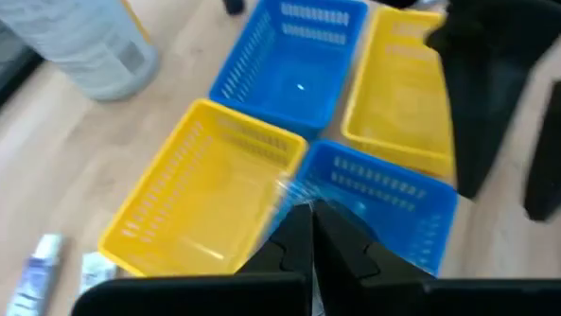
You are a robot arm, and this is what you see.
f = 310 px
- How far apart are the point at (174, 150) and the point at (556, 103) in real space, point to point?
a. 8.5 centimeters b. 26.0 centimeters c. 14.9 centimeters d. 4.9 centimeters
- b
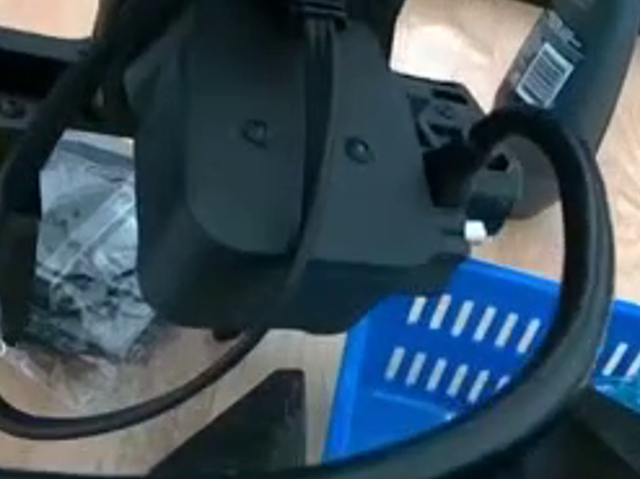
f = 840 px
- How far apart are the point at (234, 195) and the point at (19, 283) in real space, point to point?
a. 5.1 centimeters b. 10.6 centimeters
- b
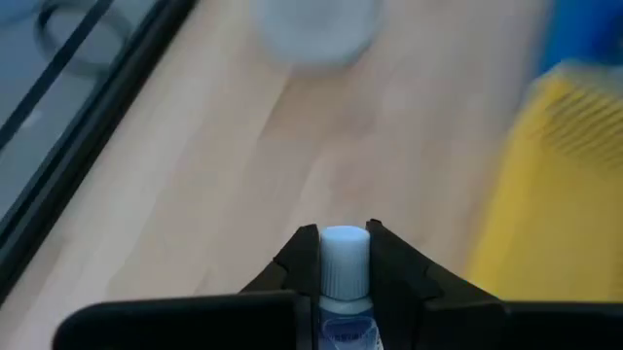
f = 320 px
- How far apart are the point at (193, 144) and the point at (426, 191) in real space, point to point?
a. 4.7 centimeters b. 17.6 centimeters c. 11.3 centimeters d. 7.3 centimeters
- b
